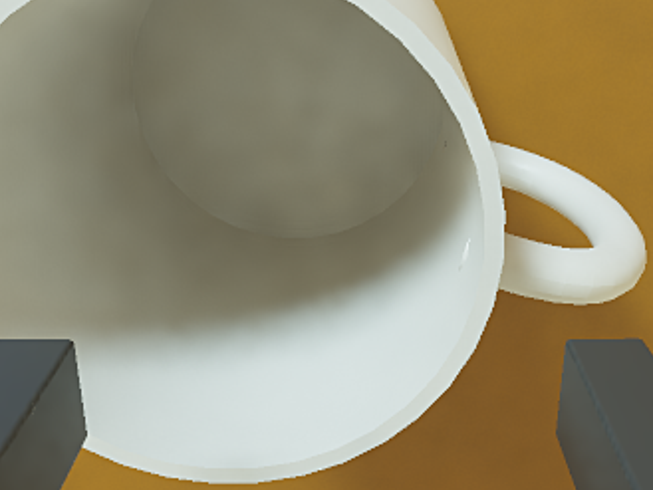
1. Need the farther of the spot at (44, 332) and the mug near (235, 195) from the camera.
mug near (235, 195)
2. If you stretched a string from the mug near (235, 195) straight to the spot at (364, 94), how long would it be? Report lengths in mm. Number only.
46
3. Let me know the depth of the spot at (515, 58). Report lengths in mm. Number only.
215
